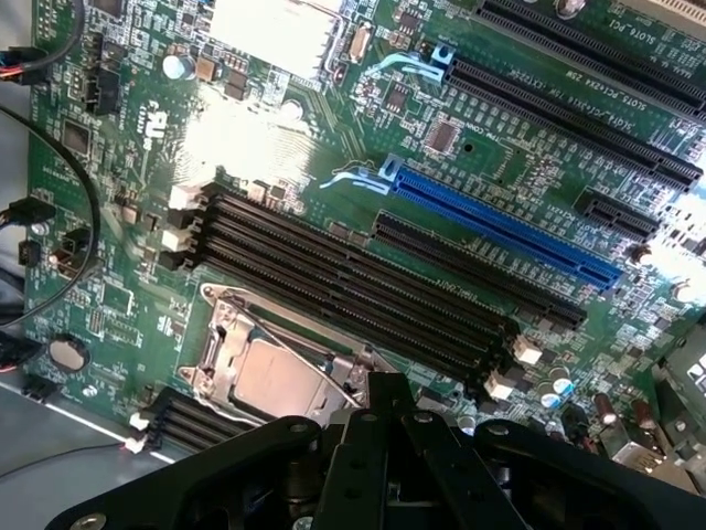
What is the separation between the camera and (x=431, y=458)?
3.48 inches

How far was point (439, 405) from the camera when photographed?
203 millimetres

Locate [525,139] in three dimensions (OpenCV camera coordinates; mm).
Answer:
(61, -46, 153)

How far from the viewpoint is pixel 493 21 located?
131 mm

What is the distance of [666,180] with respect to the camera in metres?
0.14

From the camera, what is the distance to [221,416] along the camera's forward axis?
239 millimetres

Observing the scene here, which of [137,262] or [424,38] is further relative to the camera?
[137,262]

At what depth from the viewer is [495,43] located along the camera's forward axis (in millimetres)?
143

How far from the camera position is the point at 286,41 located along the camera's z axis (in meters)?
0.15

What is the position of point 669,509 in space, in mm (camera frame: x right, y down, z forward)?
(54, 41, 74)

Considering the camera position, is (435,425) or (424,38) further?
(424,38)

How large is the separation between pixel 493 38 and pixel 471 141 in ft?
0.11

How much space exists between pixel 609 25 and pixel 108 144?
193 millimetres

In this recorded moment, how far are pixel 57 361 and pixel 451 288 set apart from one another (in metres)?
0.22

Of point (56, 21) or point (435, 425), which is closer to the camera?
point (435, 425)

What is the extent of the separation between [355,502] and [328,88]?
0.14 m

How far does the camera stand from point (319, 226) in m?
0.18

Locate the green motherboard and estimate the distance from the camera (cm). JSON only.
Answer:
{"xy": [462, 166], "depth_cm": 16.1}
